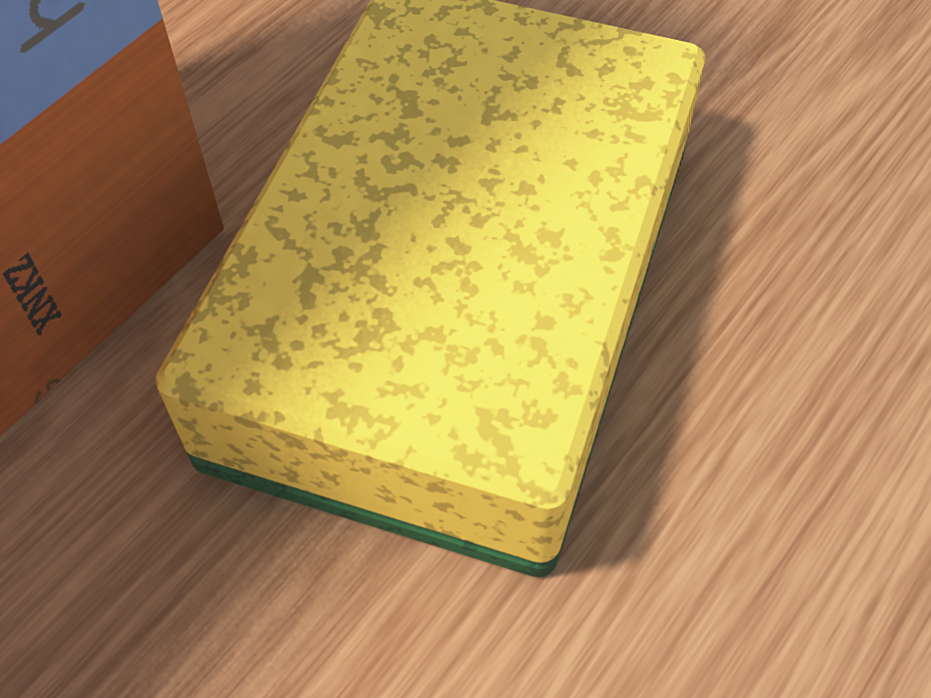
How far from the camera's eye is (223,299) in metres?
0.20

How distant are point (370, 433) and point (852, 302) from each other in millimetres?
114

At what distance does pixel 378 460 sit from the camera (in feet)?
0.61

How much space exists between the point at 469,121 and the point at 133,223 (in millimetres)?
69

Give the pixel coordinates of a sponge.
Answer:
(442, 276)

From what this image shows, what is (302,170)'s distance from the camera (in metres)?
0.22

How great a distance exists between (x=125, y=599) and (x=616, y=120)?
0.13 m

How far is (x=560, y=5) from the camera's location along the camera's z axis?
0.29 meters

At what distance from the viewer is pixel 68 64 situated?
0.612 feet

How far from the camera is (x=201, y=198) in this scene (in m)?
0.24

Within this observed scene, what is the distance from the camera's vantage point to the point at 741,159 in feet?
0.85

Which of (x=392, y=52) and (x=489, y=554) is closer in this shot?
(x=489, y=554)

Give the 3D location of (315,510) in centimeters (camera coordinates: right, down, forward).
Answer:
(-2.8, 3.0, 21.2)

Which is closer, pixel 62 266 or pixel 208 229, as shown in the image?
pixel 62 266

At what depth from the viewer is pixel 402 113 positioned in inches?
8.83

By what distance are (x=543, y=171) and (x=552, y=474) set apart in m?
0.07

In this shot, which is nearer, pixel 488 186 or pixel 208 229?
pixel 488 186

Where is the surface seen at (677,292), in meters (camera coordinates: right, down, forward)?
(0.045, -0.012, 0.240)
